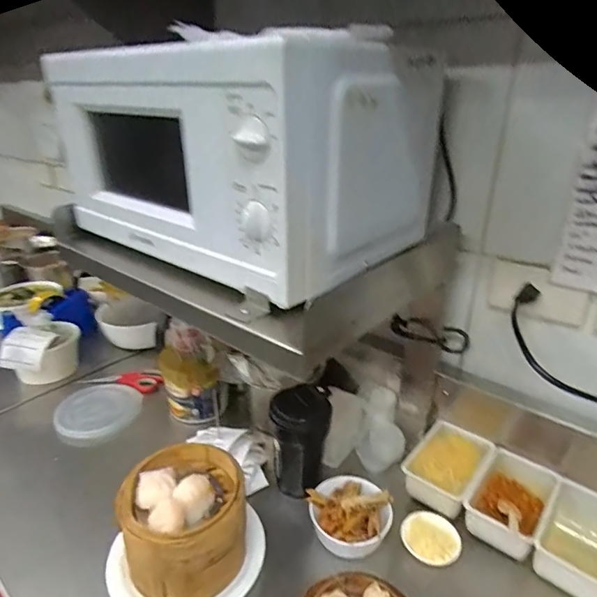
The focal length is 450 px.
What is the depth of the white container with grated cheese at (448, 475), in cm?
66.5
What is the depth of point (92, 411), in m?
0.831
